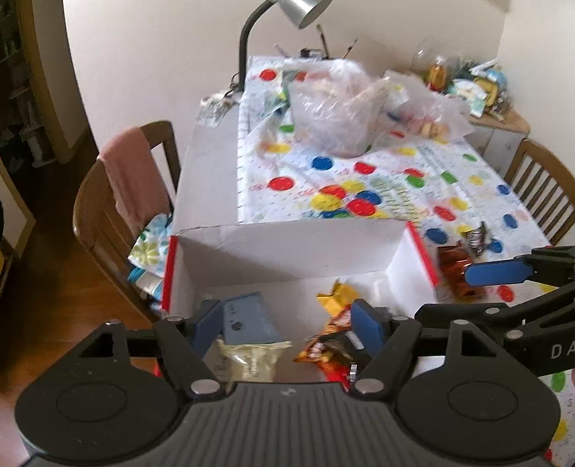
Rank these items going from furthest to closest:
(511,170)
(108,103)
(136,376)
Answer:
(511,170) > (108,103) > (136,376)

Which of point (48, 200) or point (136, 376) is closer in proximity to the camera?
point (136, 376)

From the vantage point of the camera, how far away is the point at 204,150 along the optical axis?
1.984 ft

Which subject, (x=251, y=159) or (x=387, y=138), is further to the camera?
(x=387, y=138)

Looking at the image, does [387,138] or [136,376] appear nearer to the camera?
[136,376]

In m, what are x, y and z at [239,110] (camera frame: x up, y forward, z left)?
(0.358, 0.750, 0.139)

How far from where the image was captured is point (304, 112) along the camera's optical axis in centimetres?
54.2

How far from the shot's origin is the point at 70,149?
194.8cm

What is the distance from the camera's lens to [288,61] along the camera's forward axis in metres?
0.576

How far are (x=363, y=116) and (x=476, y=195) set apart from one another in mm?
323

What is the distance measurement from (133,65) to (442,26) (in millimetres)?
1224

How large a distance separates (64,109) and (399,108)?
2677 mm

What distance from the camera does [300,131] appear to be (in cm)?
58.3

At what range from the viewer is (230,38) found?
2.515ft

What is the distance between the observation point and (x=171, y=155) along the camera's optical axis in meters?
0.762

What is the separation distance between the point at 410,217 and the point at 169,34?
0.921 metres

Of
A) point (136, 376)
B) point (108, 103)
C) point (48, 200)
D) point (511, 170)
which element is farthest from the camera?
point (48, 200)

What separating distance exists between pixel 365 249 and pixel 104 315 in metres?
1.266

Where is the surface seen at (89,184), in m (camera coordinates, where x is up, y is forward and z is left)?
(0.107, 0.486, 0.428)

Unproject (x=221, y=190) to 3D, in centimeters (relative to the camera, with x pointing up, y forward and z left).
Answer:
(8.0, 50.9, 12.3)

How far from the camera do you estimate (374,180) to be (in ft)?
1.777

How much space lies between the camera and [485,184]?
22.46 inches

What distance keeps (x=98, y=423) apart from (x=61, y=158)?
2912 mm
